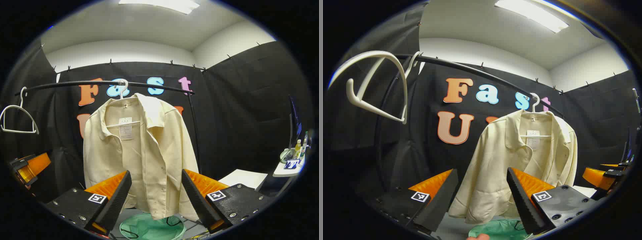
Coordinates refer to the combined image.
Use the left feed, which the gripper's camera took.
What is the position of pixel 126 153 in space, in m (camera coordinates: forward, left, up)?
(0.381, 0.129, -0.146)

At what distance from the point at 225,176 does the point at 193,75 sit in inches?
66.87

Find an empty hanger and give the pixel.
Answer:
(17, 120)

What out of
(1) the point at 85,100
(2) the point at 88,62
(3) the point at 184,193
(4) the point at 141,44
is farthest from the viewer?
(4) the point at 141,44

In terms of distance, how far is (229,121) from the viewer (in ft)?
3.89

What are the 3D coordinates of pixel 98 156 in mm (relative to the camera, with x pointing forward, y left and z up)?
(349, 240, -165)

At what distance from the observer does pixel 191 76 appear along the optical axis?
136.3 centimetres

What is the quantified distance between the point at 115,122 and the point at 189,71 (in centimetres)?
141.5

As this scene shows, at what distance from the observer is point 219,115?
1.32 meters

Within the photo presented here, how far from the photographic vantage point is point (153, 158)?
1.062 feet

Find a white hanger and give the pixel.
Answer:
[126, 85]

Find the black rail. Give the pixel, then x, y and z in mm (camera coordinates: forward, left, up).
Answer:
(73,83), at (267, 307, 154)

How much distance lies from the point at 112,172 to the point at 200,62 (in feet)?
8.22

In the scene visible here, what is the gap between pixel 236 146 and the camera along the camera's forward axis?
1057 mm

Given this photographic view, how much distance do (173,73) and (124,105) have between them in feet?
3.65

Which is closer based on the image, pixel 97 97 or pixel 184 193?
pixel 184 193

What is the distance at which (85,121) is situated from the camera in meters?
0.87

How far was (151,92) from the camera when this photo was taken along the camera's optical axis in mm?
1173

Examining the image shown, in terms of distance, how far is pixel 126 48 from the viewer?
1.46 m

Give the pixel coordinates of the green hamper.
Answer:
(153, 228)

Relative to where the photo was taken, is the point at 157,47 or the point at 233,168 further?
the point at 157,47
